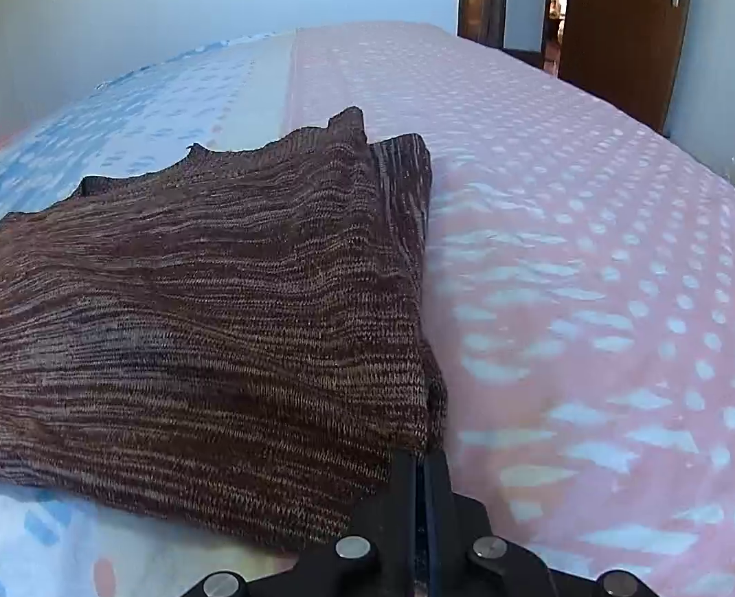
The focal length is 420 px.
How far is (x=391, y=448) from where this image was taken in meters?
0.110

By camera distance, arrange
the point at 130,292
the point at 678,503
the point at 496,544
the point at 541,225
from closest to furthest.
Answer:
1. the point at 496,544
2. the point at 678,503
3. the point at 130,292
4. the point at 541,225

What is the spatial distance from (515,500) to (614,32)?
2.567 meters

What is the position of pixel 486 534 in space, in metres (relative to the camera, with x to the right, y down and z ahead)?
(0.024, 0.048, 0.074)

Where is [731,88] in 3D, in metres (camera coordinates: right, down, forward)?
(1.527, -1.017, 1.162)

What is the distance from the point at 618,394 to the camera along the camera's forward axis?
0.415 feet

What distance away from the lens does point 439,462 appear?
101 millimetres

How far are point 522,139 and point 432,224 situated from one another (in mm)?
147

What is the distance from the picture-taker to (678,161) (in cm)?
28.3

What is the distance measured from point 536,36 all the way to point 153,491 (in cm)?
459.7

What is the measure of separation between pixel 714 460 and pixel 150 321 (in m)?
0.218

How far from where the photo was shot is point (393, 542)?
74mm

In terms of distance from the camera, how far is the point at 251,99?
44.0 cm

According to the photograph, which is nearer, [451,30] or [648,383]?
[648,383]

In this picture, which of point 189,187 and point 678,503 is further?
point 189,187

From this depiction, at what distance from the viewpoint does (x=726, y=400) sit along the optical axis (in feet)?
0.382

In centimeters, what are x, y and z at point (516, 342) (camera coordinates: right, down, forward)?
(5.4, 1.5, 14.7)

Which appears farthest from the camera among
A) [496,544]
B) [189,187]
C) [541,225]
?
[189,187]

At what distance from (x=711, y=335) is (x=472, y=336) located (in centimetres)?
11.1

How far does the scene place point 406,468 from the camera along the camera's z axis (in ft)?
0.321

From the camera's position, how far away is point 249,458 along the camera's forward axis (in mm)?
113

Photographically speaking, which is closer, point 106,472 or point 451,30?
point 106,472

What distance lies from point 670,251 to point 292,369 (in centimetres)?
19.8
